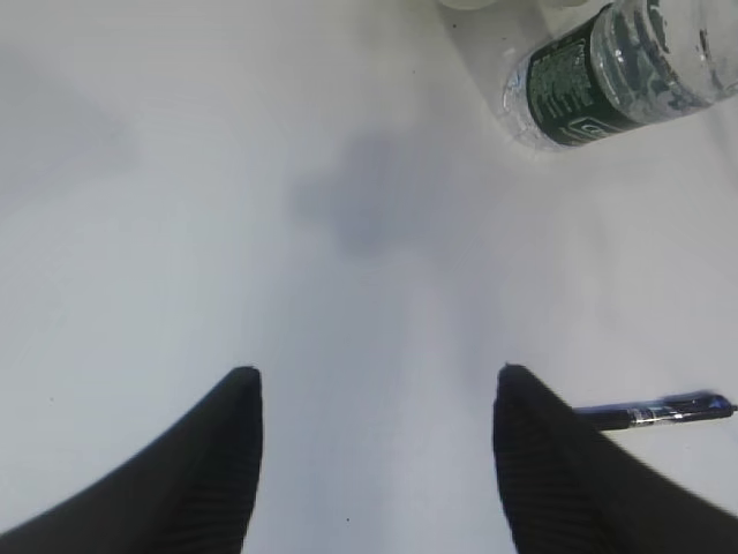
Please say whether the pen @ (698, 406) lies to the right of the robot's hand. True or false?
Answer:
true
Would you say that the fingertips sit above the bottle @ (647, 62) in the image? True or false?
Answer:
False.
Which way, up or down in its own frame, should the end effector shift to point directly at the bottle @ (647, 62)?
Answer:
Go up.
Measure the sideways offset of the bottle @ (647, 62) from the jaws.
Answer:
Roughly 114 millimetres right.
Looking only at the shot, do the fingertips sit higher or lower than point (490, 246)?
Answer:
The fingertips are lower in the shot.
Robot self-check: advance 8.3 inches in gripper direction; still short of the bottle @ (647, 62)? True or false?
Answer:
false
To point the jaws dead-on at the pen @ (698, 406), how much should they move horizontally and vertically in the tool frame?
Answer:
Go 211 millimetres right and 152 millimetres down.
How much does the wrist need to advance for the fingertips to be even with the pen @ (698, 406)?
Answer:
215 millimetres or so.
